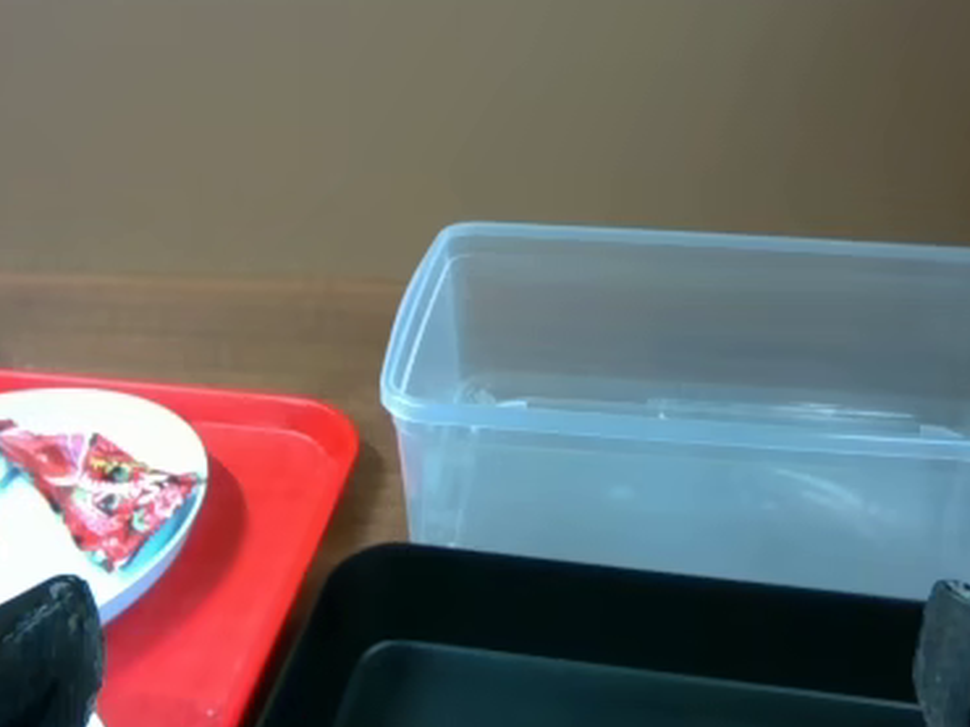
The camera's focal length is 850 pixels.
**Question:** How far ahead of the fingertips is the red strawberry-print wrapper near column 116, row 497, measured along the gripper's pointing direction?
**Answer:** 0.230 m

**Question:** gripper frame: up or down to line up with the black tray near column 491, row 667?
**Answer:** down

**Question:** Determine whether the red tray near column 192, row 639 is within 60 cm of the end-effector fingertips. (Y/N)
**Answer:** Y

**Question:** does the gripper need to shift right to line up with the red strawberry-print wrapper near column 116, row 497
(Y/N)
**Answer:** N

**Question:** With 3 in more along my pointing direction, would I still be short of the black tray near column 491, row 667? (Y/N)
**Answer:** Y

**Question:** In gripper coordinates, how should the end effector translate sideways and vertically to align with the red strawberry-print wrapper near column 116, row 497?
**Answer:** left: 0.173 m, down: 0.159 m

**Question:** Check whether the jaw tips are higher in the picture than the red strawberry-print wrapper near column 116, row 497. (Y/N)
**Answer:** N

